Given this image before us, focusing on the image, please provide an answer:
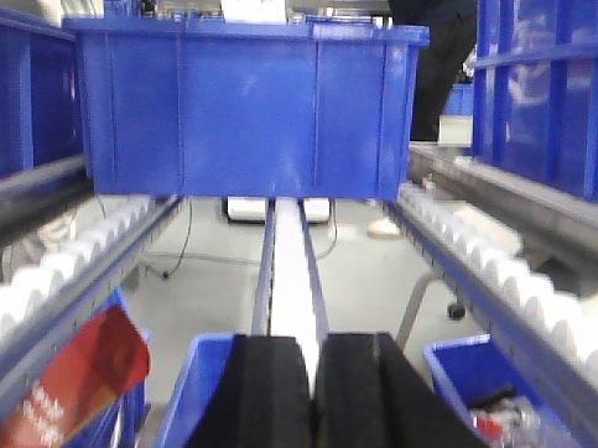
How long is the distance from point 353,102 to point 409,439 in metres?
0.562

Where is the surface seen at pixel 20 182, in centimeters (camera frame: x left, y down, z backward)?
(25.6, -3.8, -56.9)

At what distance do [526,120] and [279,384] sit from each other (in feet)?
2.461

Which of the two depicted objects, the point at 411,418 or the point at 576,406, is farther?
the point at 576,406

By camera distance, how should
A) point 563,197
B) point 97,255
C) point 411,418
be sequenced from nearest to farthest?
1. point 411,418
2. point 97,255
3. point 563,197

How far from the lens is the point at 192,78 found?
0.607m

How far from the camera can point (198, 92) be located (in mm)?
611

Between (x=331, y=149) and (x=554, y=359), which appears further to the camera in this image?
(x=331, y=149)

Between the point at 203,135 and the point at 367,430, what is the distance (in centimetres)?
55.9

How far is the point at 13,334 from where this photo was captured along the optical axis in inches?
12.58

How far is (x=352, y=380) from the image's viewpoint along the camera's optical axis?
100 millimetres

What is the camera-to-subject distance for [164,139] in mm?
623

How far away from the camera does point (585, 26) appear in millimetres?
651

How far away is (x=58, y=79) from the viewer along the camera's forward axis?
2.421 feet

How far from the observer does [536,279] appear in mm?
394

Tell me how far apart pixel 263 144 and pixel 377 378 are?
1.770ft

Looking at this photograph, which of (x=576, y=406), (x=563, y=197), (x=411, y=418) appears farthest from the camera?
(x=563, y=197)

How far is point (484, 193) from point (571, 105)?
0.435 ft

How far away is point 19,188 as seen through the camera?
558 millimetres

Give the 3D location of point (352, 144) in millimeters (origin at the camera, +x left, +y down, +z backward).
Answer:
(-56, -84, -638)

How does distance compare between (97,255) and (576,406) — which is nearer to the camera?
(576,406)

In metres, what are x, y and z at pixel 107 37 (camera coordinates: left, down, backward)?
(0.183, -0.179, -0.586)

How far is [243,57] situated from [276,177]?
126 millimetres
